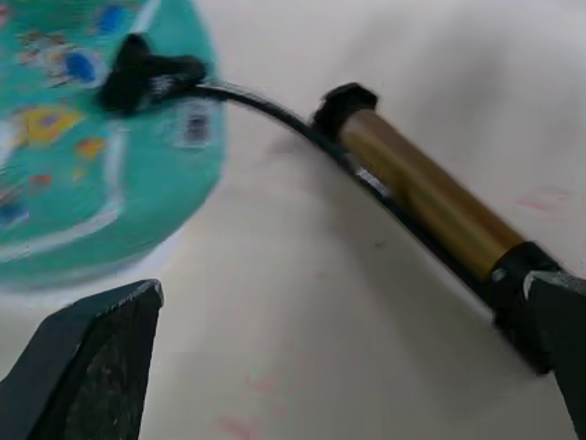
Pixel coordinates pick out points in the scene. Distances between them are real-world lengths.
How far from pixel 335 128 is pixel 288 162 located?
3.3 cm

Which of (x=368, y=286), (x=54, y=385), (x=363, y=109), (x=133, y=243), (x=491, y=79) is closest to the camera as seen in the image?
(x=54, y=385)

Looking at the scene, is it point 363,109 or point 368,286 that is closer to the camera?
point 368,286

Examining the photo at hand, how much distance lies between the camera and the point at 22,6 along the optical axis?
190mm

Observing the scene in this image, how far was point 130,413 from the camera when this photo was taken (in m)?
0.082

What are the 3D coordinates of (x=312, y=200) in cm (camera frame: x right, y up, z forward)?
(1.1, 1.0, 30.0)

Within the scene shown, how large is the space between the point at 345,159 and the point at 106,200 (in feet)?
0.439

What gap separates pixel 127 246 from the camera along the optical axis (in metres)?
0.186

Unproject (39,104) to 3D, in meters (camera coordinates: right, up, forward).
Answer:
(-0.086, 0.039, 0.186)

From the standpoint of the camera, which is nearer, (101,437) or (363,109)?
(101,437)

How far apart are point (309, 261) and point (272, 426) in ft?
0.286

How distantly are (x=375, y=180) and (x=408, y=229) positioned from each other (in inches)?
1.20

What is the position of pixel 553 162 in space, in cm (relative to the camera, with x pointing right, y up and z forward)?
(17.5, 3.9, 36.5)

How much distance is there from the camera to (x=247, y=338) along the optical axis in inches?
9.12

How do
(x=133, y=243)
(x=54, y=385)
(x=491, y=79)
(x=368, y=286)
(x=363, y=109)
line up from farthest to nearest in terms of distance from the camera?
(x=491, y=79), (x=363, y=109), (x=368, y=286), (x=133, y=243), (x=54, y=385)

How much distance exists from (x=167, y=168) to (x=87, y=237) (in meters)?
0.048

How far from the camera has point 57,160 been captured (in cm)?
16.9

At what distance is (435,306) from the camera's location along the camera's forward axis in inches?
10.04

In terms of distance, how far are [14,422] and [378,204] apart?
260 mm

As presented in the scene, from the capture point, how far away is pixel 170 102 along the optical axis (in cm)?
23.0

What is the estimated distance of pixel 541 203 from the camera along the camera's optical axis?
330 mm

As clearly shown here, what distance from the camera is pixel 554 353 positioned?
0.309 feet

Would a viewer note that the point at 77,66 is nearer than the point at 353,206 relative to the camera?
Yes
